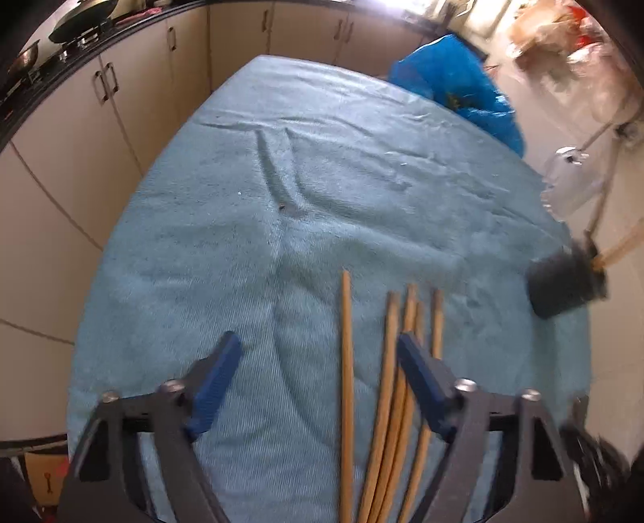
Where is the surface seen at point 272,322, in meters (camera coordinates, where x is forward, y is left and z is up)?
(0.155, 0.030, -0.034)

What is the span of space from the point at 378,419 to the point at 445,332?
0.292 ft

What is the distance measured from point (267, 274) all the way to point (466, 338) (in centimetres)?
17.2

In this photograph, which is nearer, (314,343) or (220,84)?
(314,343)

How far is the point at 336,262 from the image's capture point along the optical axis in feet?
0.59

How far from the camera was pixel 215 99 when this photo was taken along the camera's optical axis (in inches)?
9.07

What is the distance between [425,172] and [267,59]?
0.32m

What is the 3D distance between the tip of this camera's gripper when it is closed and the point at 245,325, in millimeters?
51

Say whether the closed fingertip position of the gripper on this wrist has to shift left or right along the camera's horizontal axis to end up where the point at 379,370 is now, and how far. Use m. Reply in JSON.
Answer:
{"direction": "right", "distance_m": 0.041}

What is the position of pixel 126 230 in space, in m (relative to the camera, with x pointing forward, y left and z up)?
(0.152, 0.155, 0.031)

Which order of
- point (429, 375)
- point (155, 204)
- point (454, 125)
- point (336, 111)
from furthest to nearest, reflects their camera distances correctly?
point (454, 125) → point (336, 111) → point (155, 204) → point (429, 375)

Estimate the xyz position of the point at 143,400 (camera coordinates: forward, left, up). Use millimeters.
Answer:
(61, 61, -46)

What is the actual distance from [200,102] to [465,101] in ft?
4.61

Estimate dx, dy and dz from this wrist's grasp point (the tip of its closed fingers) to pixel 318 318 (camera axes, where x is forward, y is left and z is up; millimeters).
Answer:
(32, 0, 2)

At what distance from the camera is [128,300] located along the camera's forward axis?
0.14 m

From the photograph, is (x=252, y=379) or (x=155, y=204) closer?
(x=252, y=379)

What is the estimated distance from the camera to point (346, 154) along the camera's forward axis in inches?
9.00

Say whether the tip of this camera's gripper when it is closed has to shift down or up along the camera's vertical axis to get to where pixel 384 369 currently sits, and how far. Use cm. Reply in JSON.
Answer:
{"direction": "down", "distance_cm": 3.3}

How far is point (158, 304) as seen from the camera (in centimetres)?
14.1

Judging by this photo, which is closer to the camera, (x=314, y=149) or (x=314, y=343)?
(x=314, y=343)

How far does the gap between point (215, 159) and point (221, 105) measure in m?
0.10

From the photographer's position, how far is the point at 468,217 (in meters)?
0.24

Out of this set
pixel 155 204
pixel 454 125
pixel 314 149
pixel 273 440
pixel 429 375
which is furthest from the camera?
pixel 454 125

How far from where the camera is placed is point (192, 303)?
5.81 inches

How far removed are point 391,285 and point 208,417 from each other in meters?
0.15

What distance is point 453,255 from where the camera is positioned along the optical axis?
0.21 m

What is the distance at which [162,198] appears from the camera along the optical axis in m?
0.17
